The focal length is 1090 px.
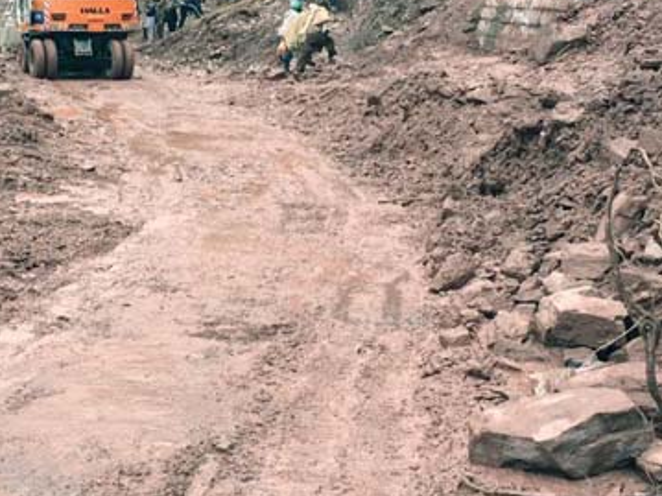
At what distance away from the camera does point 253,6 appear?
919 inches

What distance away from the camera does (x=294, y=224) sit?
1009 centimetres

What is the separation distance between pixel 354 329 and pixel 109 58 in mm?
12602

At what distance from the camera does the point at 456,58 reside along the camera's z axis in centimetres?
1505

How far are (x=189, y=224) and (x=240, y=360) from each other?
3.29m

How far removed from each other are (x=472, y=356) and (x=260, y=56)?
51.0 feet

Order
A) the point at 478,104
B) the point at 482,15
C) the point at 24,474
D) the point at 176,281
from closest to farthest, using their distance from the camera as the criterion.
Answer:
the point at 24,474 < the point at 176,281 < the point at 478,104 < the point at 482,15

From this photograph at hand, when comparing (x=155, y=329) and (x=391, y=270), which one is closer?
(x=155, y=329)

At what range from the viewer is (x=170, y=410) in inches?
235

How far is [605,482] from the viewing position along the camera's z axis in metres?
4.97

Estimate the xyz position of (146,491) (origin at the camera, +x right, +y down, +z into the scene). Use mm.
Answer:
(-846, 1106, 5071)

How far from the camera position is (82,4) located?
59.1 ft

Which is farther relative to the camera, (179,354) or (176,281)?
(176,281)

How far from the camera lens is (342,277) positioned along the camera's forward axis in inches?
337

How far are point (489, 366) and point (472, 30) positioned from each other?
34.1 ft

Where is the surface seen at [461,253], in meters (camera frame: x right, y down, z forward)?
(1.01, 0.03, 8.60)

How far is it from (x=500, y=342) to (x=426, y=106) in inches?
264

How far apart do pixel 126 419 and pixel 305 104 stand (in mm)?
10603

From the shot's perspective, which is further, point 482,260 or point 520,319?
point 482,260

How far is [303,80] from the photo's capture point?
58.2ft

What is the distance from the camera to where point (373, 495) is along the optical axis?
16.8 feet

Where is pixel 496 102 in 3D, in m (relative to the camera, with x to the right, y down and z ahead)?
(1.77, -1.56, 11.72)

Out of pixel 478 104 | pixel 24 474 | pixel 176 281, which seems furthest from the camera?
pixel 478 104
